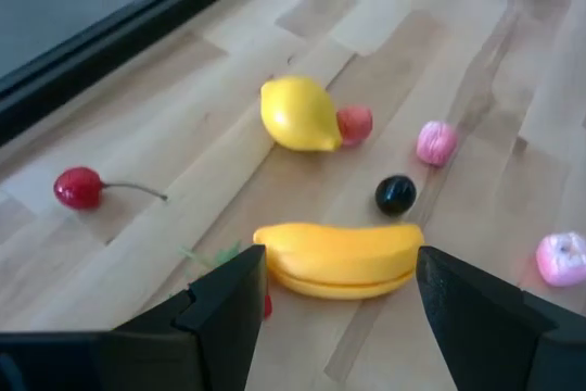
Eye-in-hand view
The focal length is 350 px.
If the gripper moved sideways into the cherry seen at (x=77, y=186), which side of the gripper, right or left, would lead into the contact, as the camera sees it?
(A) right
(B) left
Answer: B
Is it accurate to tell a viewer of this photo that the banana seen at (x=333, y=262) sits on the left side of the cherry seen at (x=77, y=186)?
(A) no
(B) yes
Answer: A
